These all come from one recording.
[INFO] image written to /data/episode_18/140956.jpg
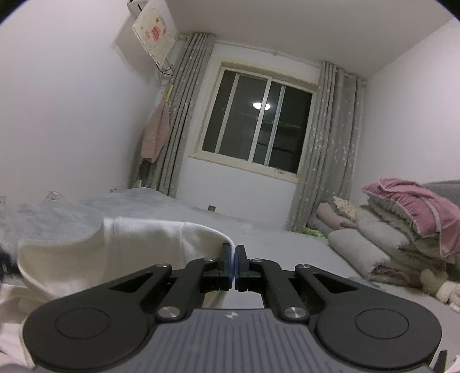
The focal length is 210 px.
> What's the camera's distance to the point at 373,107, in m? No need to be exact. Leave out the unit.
2.1
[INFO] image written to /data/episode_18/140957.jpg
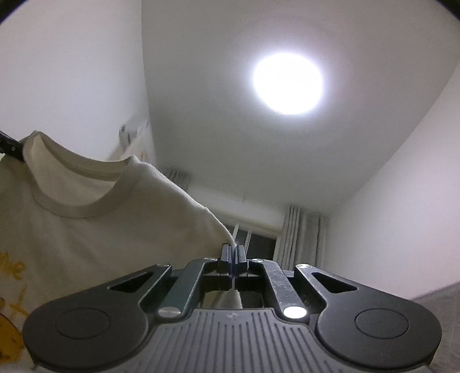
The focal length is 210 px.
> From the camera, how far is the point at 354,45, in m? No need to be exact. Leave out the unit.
1.0
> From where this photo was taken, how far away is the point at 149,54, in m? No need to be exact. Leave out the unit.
1.5
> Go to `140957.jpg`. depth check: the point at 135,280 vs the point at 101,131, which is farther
point at 101,131
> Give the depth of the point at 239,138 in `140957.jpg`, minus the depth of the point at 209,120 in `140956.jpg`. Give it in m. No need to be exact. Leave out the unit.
-0.4
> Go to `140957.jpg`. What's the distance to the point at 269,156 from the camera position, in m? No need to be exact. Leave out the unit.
2.4
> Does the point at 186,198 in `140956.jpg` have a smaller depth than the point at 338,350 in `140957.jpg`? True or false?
false
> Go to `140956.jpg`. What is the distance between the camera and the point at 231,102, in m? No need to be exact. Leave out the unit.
2.7
